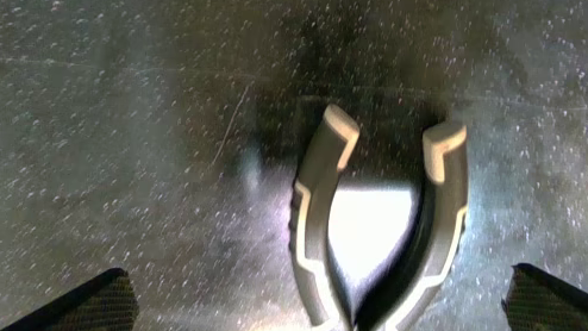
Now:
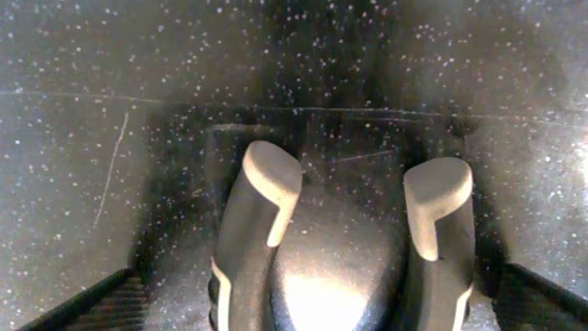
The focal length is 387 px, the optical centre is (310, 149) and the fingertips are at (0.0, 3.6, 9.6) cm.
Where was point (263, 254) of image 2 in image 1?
[334, 175]
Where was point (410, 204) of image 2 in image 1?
[426, 146]
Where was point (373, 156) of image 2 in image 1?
[402, 121]
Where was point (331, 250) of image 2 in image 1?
[372, 187]
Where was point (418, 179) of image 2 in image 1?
[432, 131]
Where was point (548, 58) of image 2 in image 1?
[515, 61]
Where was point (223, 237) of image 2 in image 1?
[307, 164]
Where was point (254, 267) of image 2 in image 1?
[327, 184]
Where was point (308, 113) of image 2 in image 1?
[363, 90]
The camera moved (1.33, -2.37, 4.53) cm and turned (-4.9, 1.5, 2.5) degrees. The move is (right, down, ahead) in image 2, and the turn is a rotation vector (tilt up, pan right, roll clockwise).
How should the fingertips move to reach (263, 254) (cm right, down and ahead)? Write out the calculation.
In image 1: (334, 175)
Lens distortion: small
Without the rotation = (334, 175) rotated by (4.9, -1.5, -2.5) degrees = (324, 141)
Shift in y = 141 − 254 = -113 px
Pixels from centre = 141 − 149 = -8 px
Depth = (focal length × move down − pixels from centre × move ahead) ÷ shift = (387 × (-2.37) − (-8) × 4.53) ÷ (-113) = (-917.19 − (-36.24)) ÷ (-113) = -880.95 ÷ (-113) = 7.8 cm
Right of the camera = (x − centre x) × depth ÷ focal length = (263 − 310) × 7.8 ÷ 387 = -0.9 cm
Down from the camera = (y − centre y) × depth ÷ focal length = (254 − 149) × 7.8 ÷ 387 = 2.1 cm
From the fingertips = (right, down, depth) − fingertips = (-0.9, 2.1, 7.8) − (0.0, 3.6, 9.6) = (-0.9, -1.5, -1.8) cm
Would closing now pinch that exact spot? no
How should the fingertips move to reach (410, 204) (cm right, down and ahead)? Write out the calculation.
In image 1: (426, 146)
Lens distortion: small
Without the rotation = (426, 146) rotated by (4.9, -1.5, -2.5) degrees = (415, 108)
Shift in y = 108 − 204 = -96 px
Pixels from centre = 108 − 149 = -41 px
Depth = (focal length × move down − pixels from centre × move ahead) ÷ shift = (387 × (-2.37) − (-41) × 4.53) ÷ (-96) = (-917.19 − (-185.73)) ÷ (-96) = -731.46 ÷ (-96) = 7.6 cm
Right of the camera = (x − centre x) × depth ÷ focal length = (410 − 310) × 7.6 ÷ 387 = 2.0 cm
Down from the camera = (y − centre y) × depth ÷ focal length = (204 − 149) × 7.6 ÷ 387 = 1.1 cm
From the fingertips = (right, down, depth) − fingertips = (2.0, 1.1, 7.6) − (0.0, 3.6, 9.6) = (2.0, -2.5, -2.0) cm
Would closing now pinch that exact spot? no
